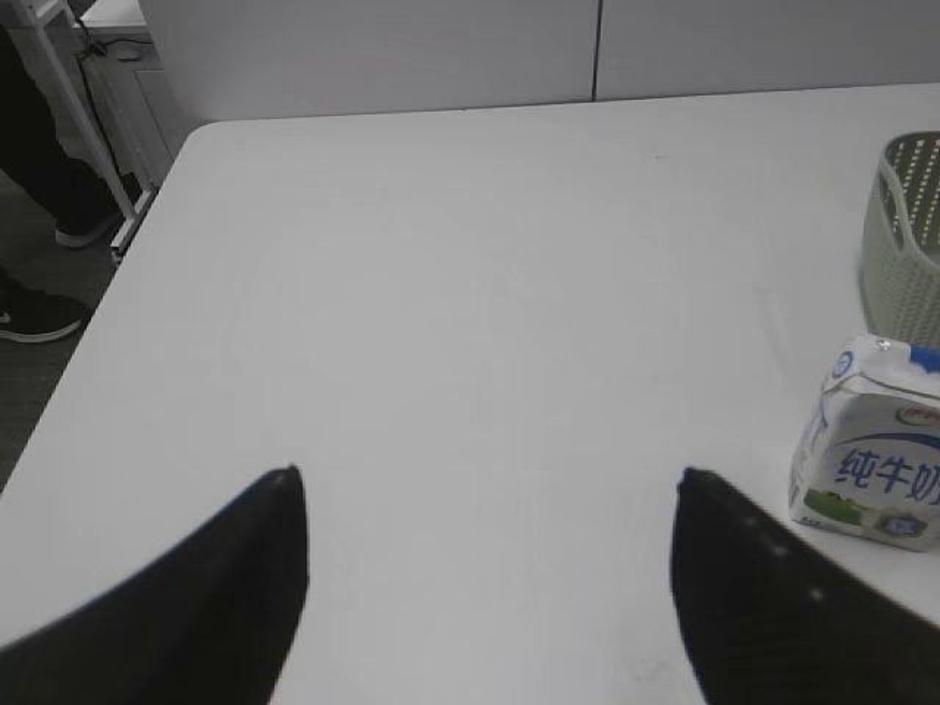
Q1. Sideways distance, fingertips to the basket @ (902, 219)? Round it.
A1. 9 inches right

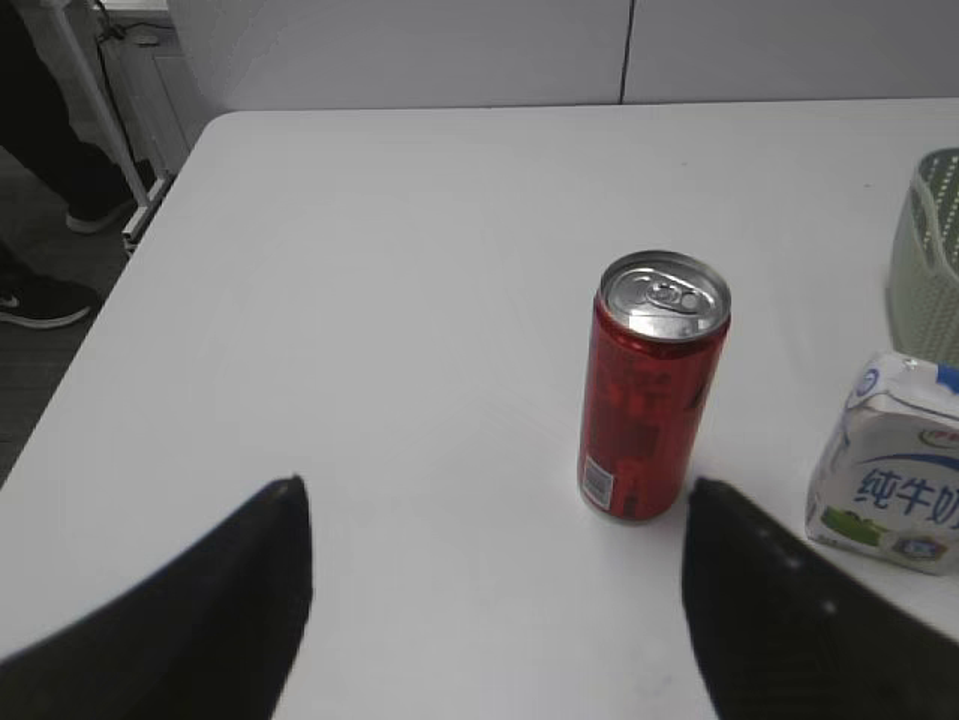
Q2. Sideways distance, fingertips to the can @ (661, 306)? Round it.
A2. 3 inches right

